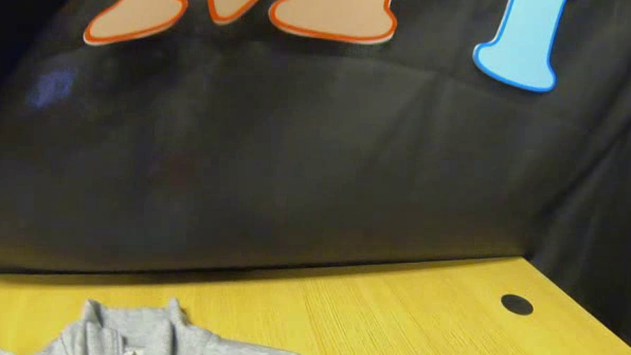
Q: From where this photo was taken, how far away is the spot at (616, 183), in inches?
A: roughly 15.4 inches
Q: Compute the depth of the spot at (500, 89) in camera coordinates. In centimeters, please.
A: roughly 33.1 centimeters
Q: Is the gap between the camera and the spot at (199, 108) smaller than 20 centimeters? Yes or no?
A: no
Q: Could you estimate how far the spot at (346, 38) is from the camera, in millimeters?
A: roughly 302 millimeters
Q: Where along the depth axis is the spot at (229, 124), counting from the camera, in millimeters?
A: roughly 323 millimeters
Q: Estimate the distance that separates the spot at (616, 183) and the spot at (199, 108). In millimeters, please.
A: roughly 597 millimeters
